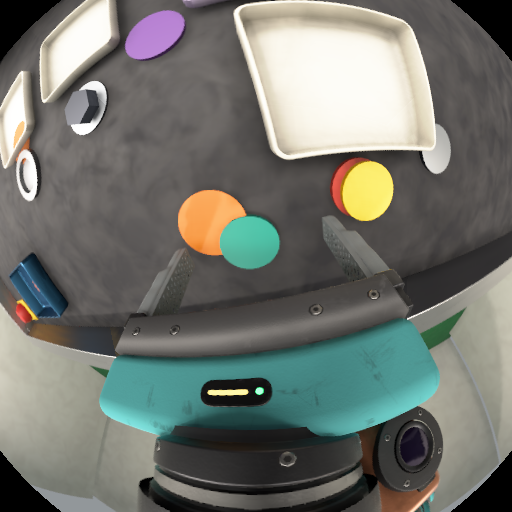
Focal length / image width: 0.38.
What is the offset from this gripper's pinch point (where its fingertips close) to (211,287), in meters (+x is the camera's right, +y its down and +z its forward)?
(-0.046, 0.044, 0.047)

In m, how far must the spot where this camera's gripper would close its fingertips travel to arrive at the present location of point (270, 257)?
0.028

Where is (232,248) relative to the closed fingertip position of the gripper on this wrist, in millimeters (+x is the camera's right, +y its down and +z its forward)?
(-19, 4, 15)

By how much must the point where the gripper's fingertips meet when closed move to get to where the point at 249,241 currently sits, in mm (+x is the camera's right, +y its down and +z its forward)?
(-4, -2, 12)

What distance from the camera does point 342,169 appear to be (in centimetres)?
13.0

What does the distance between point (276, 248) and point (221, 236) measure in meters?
0.049

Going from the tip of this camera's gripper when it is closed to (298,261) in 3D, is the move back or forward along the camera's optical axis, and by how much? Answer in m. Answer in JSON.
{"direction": "forward", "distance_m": 0.031}

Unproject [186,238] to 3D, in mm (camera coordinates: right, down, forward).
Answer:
(-61, -15, 163)

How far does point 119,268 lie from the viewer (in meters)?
0.185

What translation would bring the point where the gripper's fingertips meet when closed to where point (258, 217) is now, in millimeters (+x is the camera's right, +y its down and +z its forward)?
(3, -20, 1)

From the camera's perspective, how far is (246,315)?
6.3cm

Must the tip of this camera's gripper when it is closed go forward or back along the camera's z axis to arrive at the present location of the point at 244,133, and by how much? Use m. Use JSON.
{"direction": "back", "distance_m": 0.032}

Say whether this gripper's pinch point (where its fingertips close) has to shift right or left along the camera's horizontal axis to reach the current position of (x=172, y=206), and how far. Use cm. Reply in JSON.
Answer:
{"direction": "left", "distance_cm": 6.9}

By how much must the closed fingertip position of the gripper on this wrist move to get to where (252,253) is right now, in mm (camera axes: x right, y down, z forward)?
(-2, 8, 19)

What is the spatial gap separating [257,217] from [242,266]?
0.050m

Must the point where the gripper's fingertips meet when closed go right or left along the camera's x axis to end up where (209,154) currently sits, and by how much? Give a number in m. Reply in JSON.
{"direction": "left", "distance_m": 0.033}

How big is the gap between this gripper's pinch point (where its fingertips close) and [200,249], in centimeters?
5.2

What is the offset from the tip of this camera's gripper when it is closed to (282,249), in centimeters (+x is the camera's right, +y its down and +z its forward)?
(2.6, 0.5, 2.3)

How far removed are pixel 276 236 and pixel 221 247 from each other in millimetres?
48

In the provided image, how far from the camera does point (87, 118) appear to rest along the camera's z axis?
88mm
